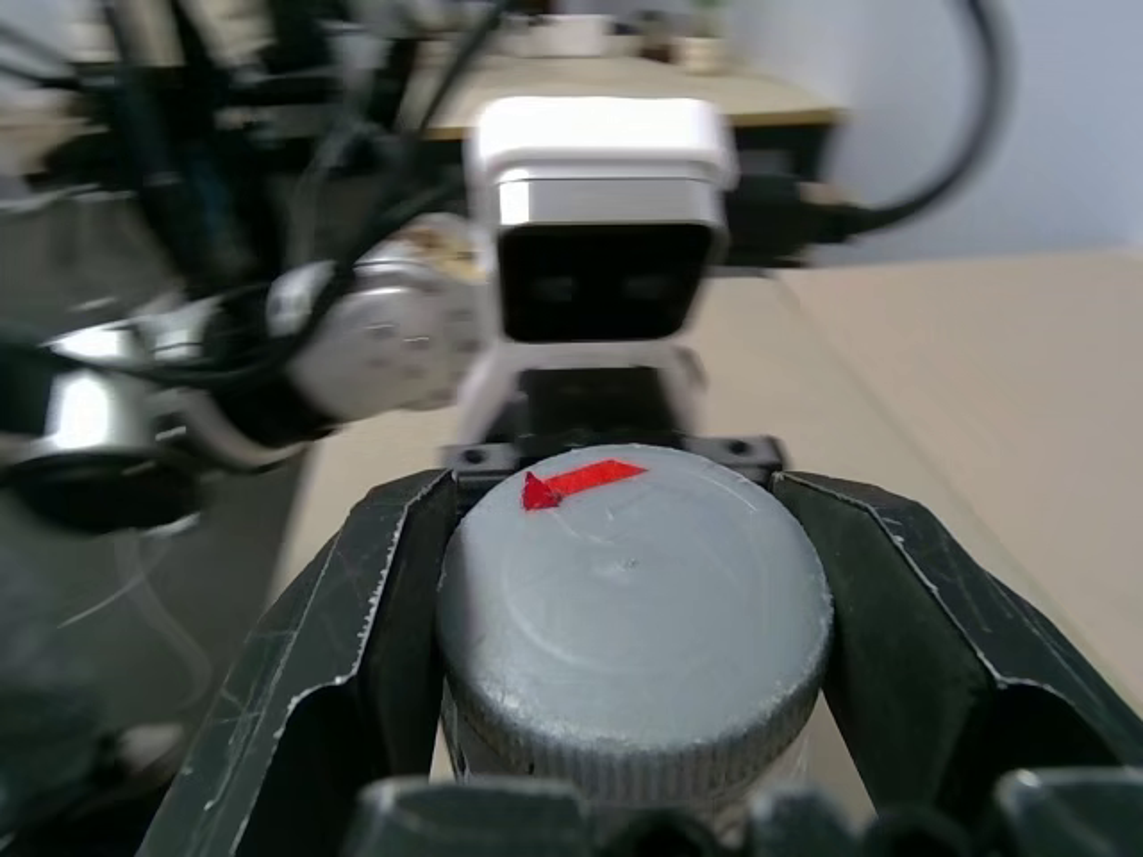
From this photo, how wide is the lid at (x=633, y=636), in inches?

Approximately 1.7 in.

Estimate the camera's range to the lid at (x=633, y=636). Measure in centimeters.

Approximately 7.7 cm.

